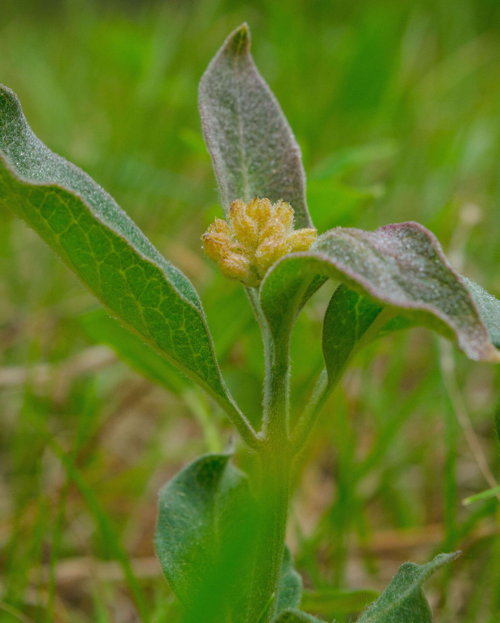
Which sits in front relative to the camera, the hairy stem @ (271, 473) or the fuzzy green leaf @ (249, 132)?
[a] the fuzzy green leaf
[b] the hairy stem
[b] the hairy stem
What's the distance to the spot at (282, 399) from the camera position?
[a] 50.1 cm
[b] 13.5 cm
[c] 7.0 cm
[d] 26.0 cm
[b] 13.5 cm
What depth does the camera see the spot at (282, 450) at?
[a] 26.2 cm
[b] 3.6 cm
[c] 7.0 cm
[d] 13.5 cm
[d] 13.5 cm
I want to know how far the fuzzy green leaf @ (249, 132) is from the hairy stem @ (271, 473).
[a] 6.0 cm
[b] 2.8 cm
[a] 6.0 cm
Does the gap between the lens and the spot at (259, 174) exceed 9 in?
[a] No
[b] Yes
[a] No
